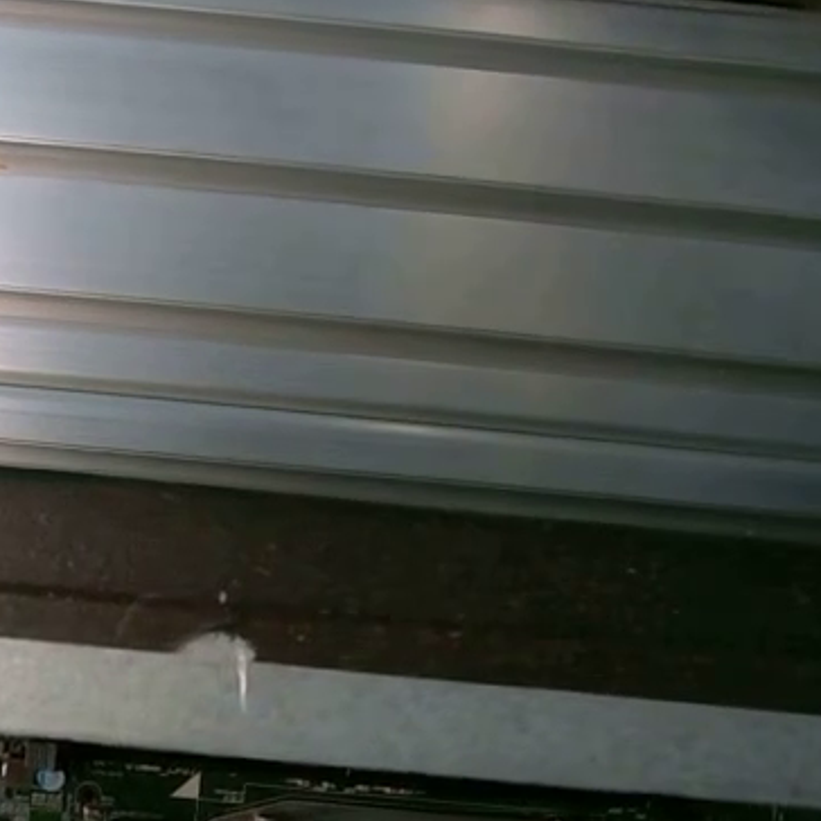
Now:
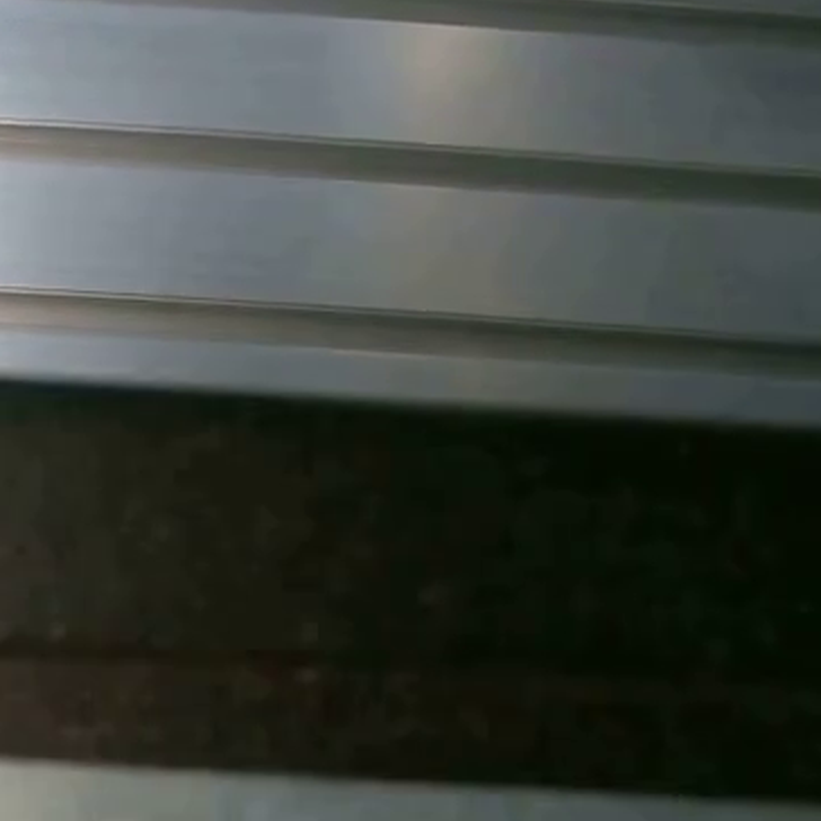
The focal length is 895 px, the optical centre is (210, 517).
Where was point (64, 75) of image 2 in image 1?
[151, 108]
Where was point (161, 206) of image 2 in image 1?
[231, 225]
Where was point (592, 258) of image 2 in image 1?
[601, 282]
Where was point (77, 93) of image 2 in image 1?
[163, 124]
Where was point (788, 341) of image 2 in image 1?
[767, 361]
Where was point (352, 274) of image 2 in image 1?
[393, 289]
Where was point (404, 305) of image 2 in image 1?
[436, 318]
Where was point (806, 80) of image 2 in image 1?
[800, 131]
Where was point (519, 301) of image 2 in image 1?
[536, 318]
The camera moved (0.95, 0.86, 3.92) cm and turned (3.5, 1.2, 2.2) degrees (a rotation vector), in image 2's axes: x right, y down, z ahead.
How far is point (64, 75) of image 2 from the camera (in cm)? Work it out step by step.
In image 1: (151, 108)
Lens distortion: small
With the camera's turn undone = (151, 108) rotated by (-3.5, -1.2, -2.2) degrees = (120, 175)
Disparity in y = 175 - 75 = 100 px
Pixels from centre = 175 - 517 = -342 px
Depth = (focal length · move down - pixels from centre · move ahead) / disparity = (895 · 0.86 - (-342) · 3.92) / 100 = (769.7 - (-1340.64)) / 100 = 2110.34 / 100 = 21.1 cm
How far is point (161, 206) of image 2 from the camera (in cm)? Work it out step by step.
In image 1: (231, 225)
Lens distortion: small
With the camera's turn undone = (231, 225) rotated by (-3.5, -1.2, -2.2) degrees = (202, 284)
Disparity in y = 284 - 206 = 78 px
Pixels from centre = 284 - 517 = -233 px
Depth = (focal length · move down - pixels from centre · move ahead) / disparity = (895 · 0.86 - (-233) · 3.92) / 78 = (769.7 - (-913.36)) / 78 = 1683.06 / 78 = 21.6 cm
